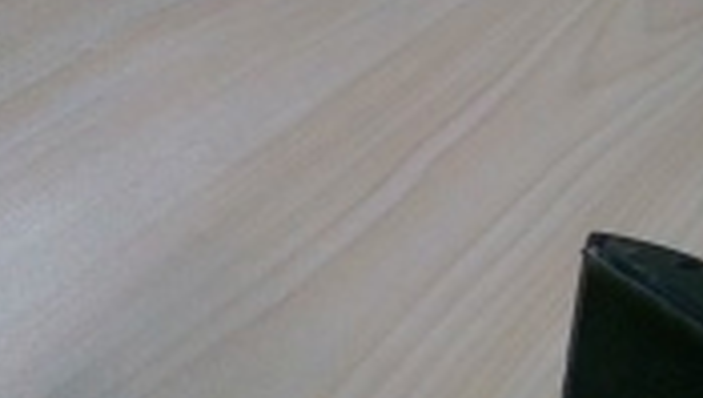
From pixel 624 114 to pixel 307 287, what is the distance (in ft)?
0.366

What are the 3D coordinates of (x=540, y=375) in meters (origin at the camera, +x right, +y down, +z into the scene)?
(0.037, 0.036, 0.185)

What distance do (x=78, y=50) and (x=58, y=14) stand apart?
10 mm

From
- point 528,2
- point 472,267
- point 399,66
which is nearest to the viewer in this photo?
point 472,267

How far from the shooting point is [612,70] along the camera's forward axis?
0.250m

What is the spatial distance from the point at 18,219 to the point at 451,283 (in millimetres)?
89

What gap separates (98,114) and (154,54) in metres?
0.022

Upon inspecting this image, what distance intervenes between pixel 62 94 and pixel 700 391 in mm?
130

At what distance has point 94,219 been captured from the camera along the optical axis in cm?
15.8

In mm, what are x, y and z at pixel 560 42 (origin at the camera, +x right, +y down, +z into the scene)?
(53, -41, 247)

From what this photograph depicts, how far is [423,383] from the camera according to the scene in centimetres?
17.2

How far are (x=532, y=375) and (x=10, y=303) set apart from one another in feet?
0.342

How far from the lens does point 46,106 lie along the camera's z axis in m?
0.167

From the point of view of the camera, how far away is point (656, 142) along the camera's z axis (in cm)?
24.2

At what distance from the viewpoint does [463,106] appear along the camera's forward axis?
21.8cm

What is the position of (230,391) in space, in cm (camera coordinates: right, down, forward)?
(-2.2, 3.4, 15.3)

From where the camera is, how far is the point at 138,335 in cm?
15.0

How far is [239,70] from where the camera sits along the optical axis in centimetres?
19.4

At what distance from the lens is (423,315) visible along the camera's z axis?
18.0cm

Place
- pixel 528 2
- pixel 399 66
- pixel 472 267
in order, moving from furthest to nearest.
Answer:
pixel 528 2, pixel 399 66, pixel 472 267

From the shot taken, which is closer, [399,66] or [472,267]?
[472,267]
